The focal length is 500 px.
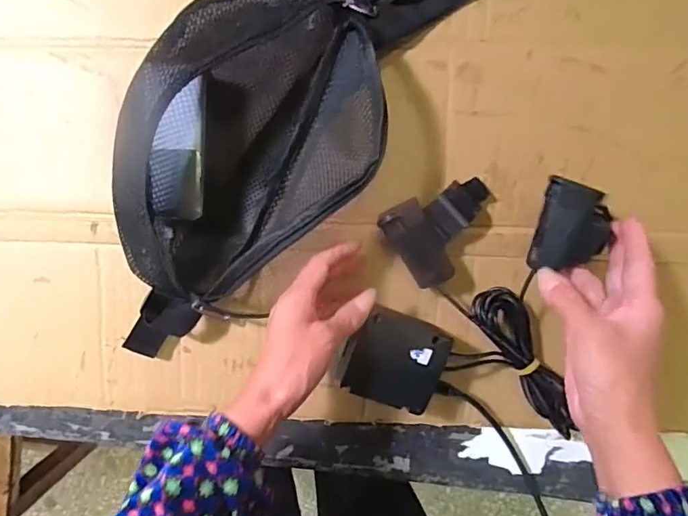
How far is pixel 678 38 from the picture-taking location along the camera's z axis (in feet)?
1.549

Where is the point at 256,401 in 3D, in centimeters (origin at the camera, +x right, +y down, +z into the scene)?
(-6.0, 9.7, 33.3)

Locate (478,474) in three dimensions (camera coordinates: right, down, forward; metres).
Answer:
(0.129, 0.212, 0.503)

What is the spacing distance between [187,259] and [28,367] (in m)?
0.199

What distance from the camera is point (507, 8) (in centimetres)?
46.0

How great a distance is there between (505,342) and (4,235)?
0.476m

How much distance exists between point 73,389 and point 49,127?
0.252m

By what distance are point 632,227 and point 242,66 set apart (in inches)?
13.07

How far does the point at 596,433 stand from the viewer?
34.8cm

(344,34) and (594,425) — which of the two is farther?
(344,34)

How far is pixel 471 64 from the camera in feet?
1.512

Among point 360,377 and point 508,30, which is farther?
point 508,30

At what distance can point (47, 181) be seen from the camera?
17.40 inches

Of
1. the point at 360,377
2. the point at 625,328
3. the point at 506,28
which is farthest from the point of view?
the point at 506,28

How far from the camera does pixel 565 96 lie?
18.38 inches

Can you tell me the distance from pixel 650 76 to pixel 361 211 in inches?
10.73

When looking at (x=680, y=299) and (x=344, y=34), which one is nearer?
(x=344, y=34)

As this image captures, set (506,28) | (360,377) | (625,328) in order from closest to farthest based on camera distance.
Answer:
(625,328) → (360,377) → (506,28)

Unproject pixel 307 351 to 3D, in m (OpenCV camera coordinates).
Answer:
(-0.027, 0.066, 0.352)

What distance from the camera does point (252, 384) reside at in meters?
0.344

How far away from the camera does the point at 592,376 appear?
347 millimetres

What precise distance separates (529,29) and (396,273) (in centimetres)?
24.0

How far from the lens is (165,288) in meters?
0.411
